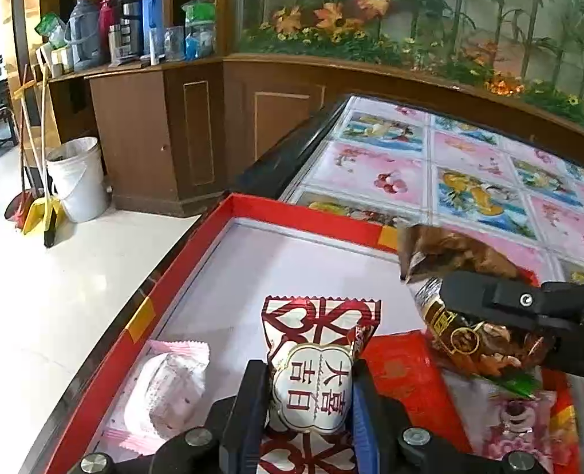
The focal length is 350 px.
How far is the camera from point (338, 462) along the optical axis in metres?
0.092

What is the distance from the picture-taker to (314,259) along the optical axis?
0.267 m

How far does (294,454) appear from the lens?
3.73 inches

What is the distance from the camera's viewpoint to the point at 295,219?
11.13 inches

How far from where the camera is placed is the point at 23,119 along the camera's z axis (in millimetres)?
1479

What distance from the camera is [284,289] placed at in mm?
241

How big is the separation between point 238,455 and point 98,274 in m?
1.511

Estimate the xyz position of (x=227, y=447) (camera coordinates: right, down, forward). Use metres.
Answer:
(-0.015, 0.047, 0.069)

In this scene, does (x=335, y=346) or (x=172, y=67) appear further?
(x=172, y=67)

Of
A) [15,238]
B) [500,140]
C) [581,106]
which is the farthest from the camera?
[15,238]

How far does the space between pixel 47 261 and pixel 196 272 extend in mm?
1593

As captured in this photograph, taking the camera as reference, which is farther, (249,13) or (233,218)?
(249,13)

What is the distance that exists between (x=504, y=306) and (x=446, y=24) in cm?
140.5

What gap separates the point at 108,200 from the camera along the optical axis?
1.702 meters

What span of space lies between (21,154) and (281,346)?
2.231 metres

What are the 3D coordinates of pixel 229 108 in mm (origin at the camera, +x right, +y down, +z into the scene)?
(-266, -554, 1432)

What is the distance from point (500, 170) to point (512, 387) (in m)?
0.412

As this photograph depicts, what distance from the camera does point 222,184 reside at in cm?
164.4

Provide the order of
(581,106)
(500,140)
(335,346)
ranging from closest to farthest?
(335,346), (500,140), (581,106)

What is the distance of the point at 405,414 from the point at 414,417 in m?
0.085

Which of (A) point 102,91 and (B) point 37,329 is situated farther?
(A) point 102,91

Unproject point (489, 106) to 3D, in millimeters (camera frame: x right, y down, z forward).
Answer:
(751, -532, 1147)

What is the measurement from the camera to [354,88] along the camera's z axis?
1.266m
